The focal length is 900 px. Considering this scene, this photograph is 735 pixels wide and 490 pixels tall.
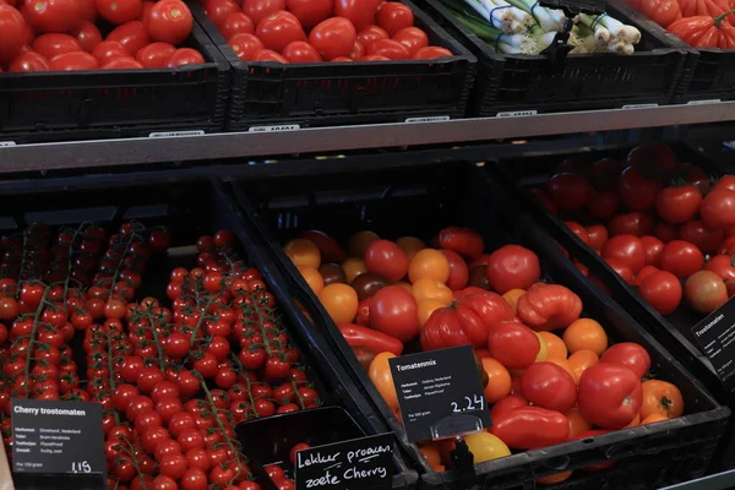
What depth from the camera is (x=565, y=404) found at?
2076 mm

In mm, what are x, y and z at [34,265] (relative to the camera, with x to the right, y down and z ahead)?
(-873, 53, 2373)

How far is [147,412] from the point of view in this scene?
76.1 inches

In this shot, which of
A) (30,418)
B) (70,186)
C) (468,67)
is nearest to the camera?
(30,418)

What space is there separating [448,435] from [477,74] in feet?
2.93

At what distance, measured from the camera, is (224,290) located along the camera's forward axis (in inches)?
91.7

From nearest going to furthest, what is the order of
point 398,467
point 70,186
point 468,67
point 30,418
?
1. point 30,418
2. point 398,467
3. point 468,67
4. point 70,186

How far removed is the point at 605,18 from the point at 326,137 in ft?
2.76

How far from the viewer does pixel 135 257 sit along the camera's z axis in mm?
2480

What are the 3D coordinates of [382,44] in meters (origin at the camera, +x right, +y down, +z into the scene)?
(0.04, -0.49, 2.22)

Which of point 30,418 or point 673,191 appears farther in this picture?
point 673,191

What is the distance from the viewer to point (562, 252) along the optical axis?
8.39ft

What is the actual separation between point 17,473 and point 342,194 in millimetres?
1522

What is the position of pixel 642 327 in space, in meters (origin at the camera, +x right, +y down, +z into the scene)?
(0.71, 0.21, 2.33)

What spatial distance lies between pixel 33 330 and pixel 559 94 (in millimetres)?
1391

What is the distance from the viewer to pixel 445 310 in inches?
87.3

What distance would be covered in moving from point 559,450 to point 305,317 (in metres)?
0.68

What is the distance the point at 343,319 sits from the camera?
2383 millimetres

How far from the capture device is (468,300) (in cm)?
223

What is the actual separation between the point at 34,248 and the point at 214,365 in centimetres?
67

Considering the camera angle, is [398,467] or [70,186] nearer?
[398,467]

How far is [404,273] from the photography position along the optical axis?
2.60m
